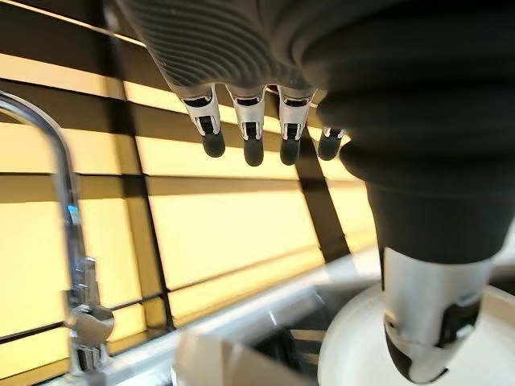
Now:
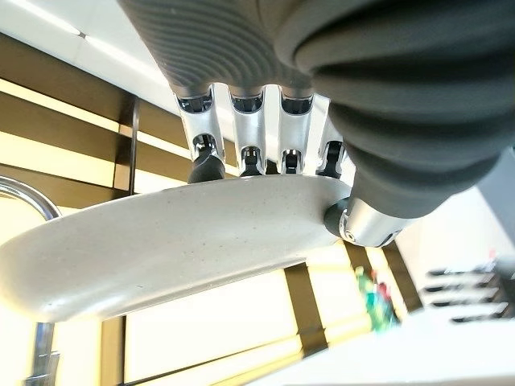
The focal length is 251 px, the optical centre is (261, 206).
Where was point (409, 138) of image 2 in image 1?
on the gripper
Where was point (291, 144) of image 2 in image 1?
moved
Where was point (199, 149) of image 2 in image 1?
moved
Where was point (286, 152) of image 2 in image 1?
moved
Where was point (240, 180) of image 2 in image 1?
moved
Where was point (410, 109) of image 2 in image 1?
on the gripper
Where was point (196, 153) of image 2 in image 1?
moved
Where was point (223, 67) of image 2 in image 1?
on the gripper
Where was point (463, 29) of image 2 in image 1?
on the gripper
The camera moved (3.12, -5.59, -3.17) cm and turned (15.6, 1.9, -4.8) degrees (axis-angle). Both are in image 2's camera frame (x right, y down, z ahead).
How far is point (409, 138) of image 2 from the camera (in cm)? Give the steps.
In image 1: it moves with the camera, so can't triangulate
Depth ≈ 5.0 cm
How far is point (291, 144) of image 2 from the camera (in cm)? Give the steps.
In image 1: it moved, so can't triangulate
Depth ≈ 15.6 cm
